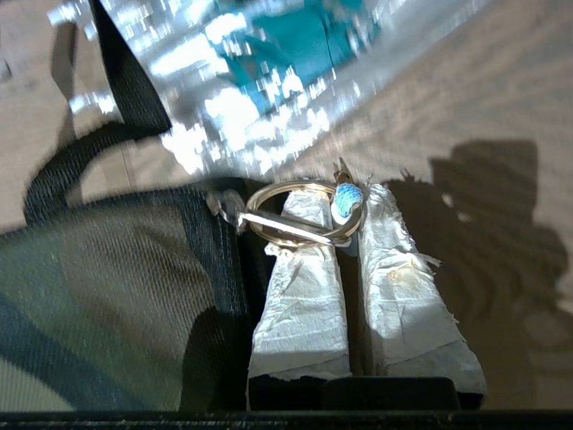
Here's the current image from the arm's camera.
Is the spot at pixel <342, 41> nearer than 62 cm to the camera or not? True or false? True.
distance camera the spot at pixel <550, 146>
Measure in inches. Estimated at 9.5 in.
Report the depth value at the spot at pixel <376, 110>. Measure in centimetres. Maybe 26.5 cm.
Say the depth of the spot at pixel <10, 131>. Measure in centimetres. The camera is 33.1 cm from the spot at pixel <10, 131>.
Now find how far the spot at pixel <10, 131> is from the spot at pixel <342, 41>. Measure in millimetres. About 282 mm apart.
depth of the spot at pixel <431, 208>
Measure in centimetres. The depth is 25.9 cm.
